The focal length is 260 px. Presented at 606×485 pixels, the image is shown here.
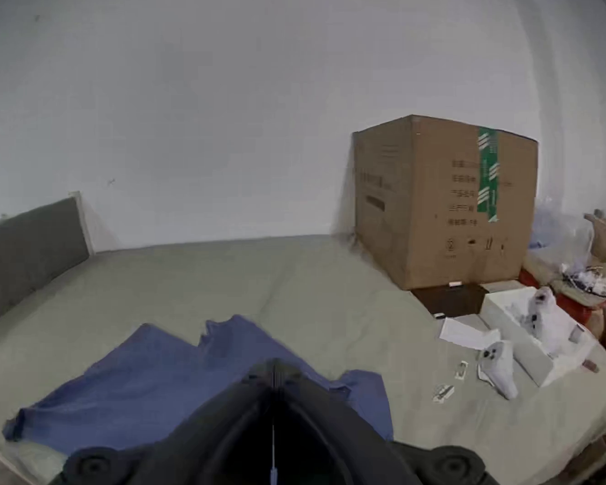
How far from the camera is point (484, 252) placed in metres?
0.72

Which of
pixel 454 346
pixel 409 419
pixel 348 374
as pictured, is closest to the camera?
pixel 409 419

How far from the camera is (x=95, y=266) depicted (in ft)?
3.17

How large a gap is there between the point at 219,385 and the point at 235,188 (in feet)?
3.19

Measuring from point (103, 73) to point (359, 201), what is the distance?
4.992ft

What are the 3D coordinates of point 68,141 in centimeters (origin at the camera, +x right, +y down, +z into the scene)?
(-131.1, -61.1, 98.9)

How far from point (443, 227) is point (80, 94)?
181.1cm

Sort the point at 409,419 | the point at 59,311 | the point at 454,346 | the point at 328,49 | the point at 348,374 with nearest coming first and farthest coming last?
1. the point at 409,419
2. the point at 348,374
3. the point at 454,346
4. the point at 59,311
5. the point at 328,49

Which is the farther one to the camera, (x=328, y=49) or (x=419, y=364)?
(x=328, y=49)

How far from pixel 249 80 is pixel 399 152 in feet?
2.60

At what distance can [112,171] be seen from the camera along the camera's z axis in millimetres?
1091

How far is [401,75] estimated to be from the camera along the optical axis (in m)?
1.09

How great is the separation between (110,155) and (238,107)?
73.2 centimetres

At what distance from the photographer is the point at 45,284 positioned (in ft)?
2.51

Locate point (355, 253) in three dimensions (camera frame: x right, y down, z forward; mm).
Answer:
(212, 43, 1035)

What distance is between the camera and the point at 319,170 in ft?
3.99

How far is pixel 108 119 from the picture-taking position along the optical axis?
1.00m

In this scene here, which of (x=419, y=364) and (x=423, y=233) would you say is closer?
(x=419, y=364)

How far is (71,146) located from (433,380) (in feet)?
6.07

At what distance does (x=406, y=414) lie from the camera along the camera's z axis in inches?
13.42

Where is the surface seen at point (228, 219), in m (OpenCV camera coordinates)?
(-0.366, -0.115, 1.244)

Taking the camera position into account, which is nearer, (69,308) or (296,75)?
(69,308)

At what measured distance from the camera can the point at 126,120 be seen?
1.02m
